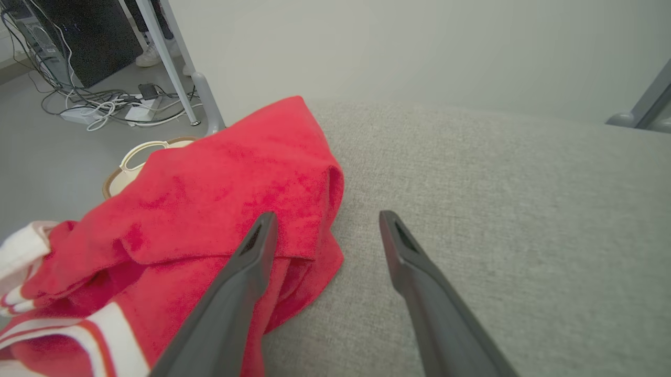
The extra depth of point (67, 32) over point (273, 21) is 26.0 inches.
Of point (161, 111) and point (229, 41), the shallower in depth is point (229, 41).
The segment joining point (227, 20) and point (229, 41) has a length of 1.8 inches.
